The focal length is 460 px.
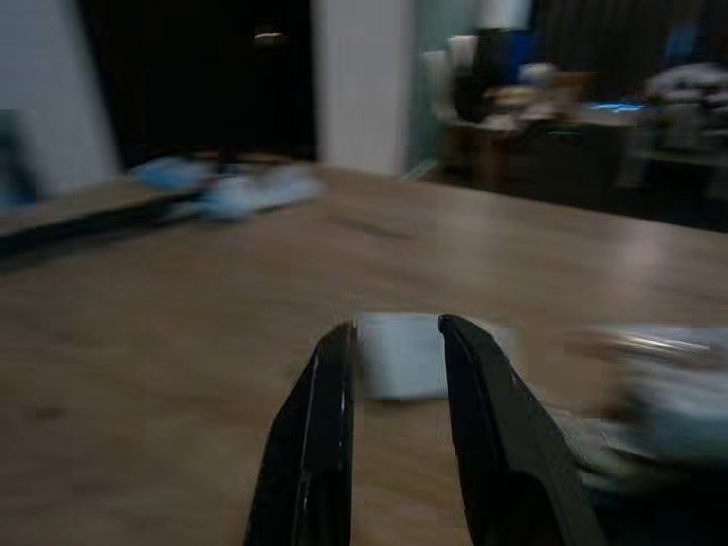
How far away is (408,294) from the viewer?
0.35 metres

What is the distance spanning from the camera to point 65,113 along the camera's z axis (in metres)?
0.85

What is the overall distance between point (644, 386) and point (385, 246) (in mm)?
237

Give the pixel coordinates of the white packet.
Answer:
[397,360]

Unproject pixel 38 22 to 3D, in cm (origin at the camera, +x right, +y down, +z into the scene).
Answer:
(-54.9, -40.7, 78.2)

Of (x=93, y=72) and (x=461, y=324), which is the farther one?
(x=93, y=72)

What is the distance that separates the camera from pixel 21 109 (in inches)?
31.00

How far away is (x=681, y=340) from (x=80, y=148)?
0.98 metres

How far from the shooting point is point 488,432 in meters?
0.07

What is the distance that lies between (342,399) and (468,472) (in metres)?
0.02

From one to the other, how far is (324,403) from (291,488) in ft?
0.05

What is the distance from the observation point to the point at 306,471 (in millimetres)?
66

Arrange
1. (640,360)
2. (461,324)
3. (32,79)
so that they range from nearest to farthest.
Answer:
(461,324), (640,360), (32,79)

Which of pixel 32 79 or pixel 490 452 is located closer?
pixel 490 452

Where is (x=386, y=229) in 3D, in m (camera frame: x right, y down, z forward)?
(0.020, -0.036, 0.461)

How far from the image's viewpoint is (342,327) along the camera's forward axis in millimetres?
108

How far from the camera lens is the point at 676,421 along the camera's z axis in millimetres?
212

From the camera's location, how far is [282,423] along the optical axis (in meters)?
0.07
